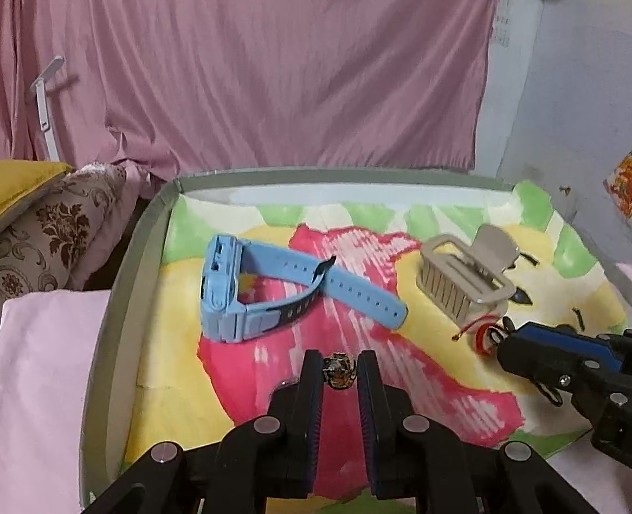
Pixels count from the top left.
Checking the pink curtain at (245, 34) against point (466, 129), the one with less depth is the pink curtain at (245, 34).
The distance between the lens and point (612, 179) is 68.2 centimetres.
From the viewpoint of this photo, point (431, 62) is 91.2 centimetres away.
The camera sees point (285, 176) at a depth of 27.1 centimetres.
